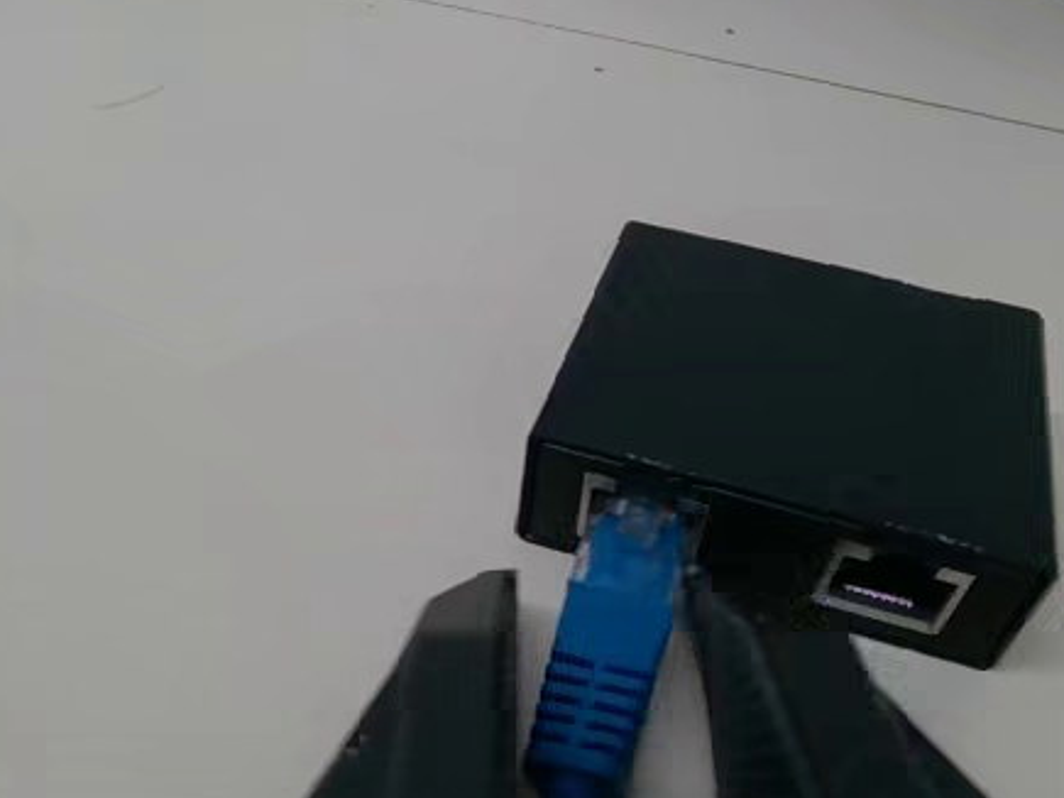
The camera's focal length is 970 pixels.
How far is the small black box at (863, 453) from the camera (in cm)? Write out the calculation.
True size: about 6.0 cm
Edge pixels: (557, 378), (1051, 500)
Size in pixels = sqrt((1051 - 557)^2 + (500 - 378)^2) = 509 px
Distance = focal length * true size / size in pixels = 970 * 6.0 / 509 = 11.4 cm
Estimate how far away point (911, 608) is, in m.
0.103
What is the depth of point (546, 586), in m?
0.110
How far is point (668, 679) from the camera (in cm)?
10.0
